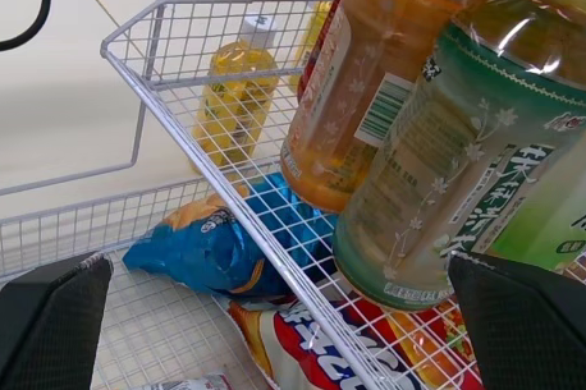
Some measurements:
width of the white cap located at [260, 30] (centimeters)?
About 2.8 cm.
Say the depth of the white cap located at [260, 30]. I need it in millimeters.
379 mm or so.
